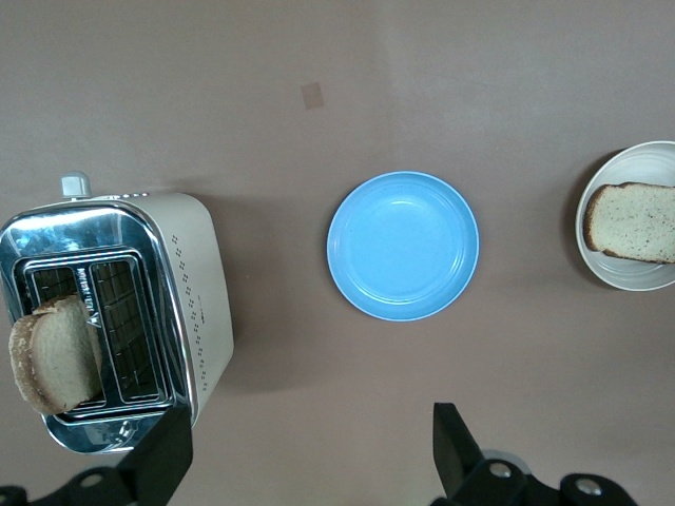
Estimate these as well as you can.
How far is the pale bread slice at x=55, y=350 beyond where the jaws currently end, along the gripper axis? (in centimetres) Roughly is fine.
19 cm ahead.
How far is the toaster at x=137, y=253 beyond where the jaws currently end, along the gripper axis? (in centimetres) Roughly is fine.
20 cm ahead.
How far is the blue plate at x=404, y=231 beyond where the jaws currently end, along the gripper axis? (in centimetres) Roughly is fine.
39 cm ahead.
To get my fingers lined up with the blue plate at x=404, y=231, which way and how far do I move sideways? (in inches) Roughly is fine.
4 in right, roughly.
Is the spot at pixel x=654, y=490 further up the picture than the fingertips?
No.
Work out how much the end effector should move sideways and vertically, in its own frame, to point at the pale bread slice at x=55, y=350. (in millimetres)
It's 242 mm left and 37 mm down in the gripper's frame.
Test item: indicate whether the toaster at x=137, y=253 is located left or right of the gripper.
Confirmed: left.
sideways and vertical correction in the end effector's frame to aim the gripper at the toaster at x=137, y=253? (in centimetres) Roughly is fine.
Aligning the claw with the toaster at x=137, y=253 in gripper coordinates takes 17 cm left and 5 cm up.
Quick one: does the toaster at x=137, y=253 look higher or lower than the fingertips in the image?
The toaster at x=137, y=253 is higher in the image.
